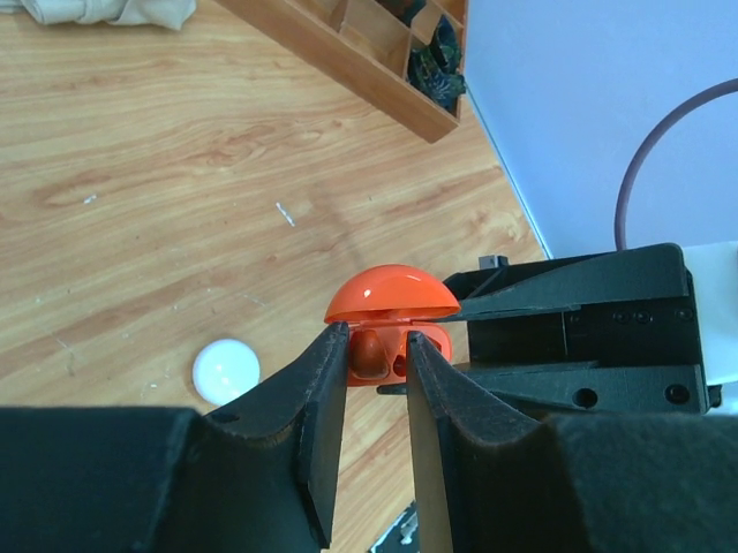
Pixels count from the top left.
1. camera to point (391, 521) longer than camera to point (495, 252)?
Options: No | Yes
No
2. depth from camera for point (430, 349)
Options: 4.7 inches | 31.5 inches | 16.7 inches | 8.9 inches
4.7 inches
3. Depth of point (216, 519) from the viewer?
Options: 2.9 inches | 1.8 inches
1.8 inches
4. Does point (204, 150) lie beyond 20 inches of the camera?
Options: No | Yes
No
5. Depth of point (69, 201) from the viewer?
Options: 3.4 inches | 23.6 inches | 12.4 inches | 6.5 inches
12.4 inches
